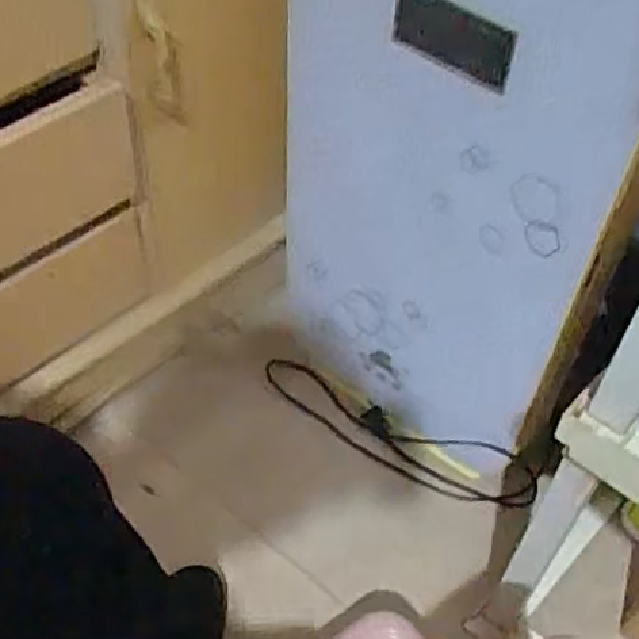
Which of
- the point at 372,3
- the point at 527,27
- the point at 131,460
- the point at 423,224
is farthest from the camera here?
the point at 131,460

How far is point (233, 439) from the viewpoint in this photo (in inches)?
42.22

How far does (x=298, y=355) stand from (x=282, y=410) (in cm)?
7.5

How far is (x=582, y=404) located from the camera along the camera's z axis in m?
0.615

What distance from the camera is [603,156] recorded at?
0.685 metres

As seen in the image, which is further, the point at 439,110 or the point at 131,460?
the point at 131,460

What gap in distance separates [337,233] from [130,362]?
0.955 ft

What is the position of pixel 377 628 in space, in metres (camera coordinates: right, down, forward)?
(0.054, 0.288, 0.756)

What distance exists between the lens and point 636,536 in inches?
37.87

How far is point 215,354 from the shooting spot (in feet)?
3.648

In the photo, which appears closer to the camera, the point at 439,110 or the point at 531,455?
the point at 439,110

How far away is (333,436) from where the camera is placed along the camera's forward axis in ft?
3.585

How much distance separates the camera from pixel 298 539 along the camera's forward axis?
0.974 metres

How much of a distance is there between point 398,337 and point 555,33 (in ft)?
1.293

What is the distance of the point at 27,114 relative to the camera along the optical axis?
2.507 feet

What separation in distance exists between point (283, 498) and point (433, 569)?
0.681ft

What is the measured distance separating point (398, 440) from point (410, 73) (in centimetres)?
45.5

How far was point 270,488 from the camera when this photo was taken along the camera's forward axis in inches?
40.76

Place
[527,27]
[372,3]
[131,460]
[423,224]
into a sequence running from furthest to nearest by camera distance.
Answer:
[131,460], [423,224], [372,3], [527,27]

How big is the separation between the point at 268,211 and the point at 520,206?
0.379 meters

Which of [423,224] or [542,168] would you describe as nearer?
[542,168]

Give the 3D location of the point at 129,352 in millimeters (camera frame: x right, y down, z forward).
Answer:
(-227, 43, 1027)

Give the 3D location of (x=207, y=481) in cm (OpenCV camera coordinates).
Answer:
(-13.8, 20.0, 103.0)
